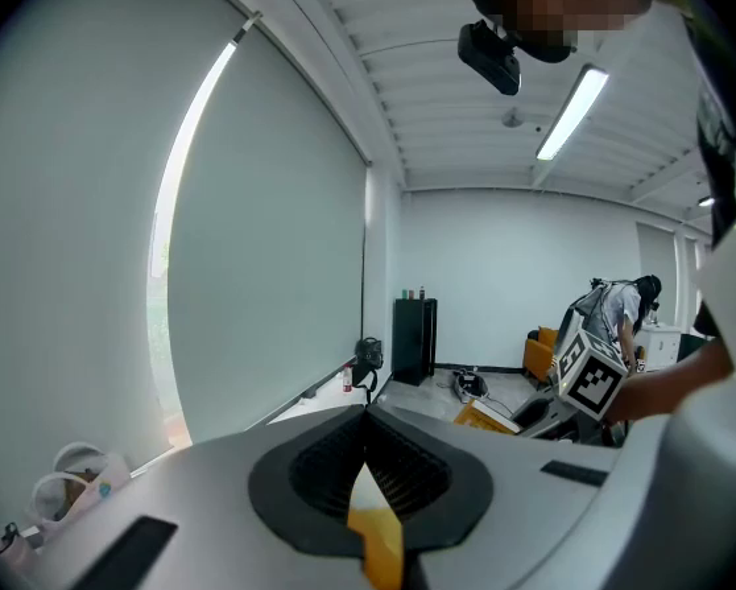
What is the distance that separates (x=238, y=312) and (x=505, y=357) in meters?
3.172

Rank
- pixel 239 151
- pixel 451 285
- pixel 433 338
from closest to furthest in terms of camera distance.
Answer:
1. pixel 239 151
2. pixel 433 338
3. pixel 451 285

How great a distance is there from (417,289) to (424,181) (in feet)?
5.448

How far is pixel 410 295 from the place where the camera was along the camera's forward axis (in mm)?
2546

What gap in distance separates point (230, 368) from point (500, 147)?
3273 mm

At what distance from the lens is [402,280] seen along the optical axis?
9.692 ft

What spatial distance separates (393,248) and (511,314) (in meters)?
1.900

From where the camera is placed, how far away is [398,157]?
2278mm

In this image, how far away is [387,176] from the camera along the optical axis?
2065mm

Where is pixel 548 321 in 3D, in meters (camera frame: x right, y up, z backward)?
(2.580, -0.342, -2.265)

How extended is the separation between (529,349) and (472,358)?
2.650 ft

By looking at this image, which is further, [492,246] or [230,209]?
[492,246]

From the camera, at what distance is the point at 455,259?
2718 millimetres

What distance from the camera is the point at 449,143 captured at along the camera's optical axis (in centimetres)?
202.5

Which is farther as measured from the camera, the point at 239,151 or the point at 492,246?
the point at 492,246

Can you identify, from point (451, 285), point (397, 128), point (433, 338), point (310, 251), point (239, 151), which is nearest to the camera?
point (239, 151)

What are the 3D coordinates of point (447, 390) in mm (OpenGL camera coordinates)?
(948, -1113, -2104)

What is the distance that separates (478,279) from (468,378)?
136.6cm

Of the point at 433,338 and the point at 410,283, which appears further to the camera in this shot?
the point at 410,283

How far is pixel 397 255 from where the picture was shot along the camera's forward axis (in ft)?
8.526

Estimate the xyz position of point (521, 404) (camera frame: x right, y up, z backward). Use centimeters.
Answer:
(162.0, -112.4, -160.1)

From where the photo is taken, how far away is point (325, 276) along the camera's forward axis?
4.491ft

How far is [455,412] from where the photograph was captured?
1629 millimetres
